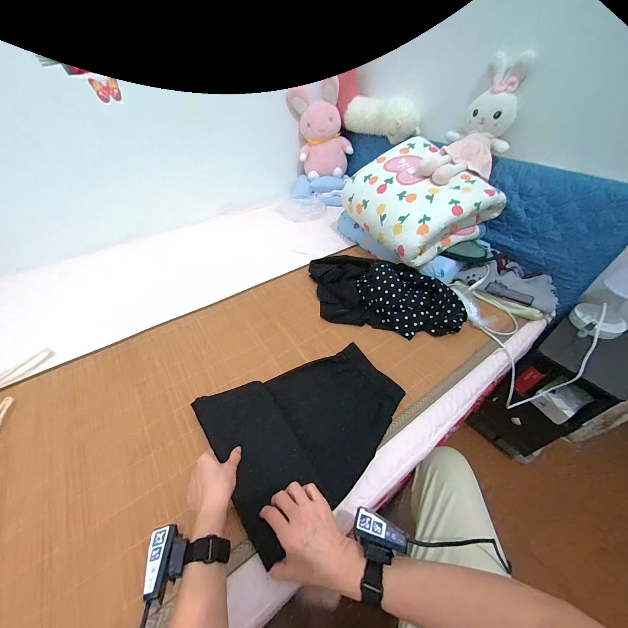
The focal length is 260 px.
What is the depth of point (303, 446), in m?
0.512
